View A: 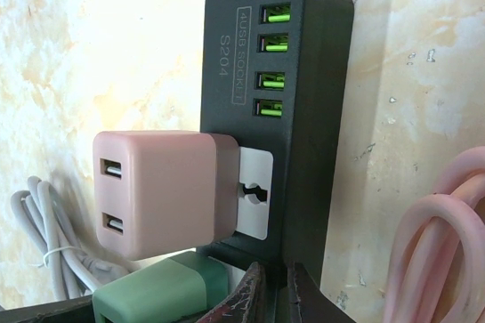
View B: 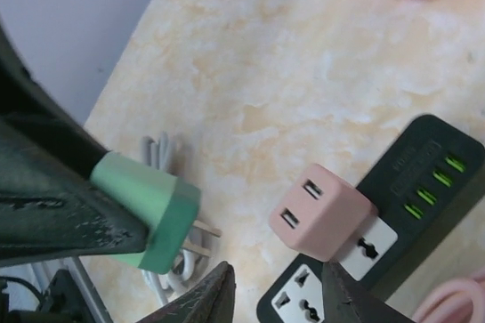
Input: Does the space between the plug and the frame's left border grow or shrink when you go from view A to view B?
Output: grow
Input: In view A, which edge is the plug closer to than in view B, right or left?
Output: left
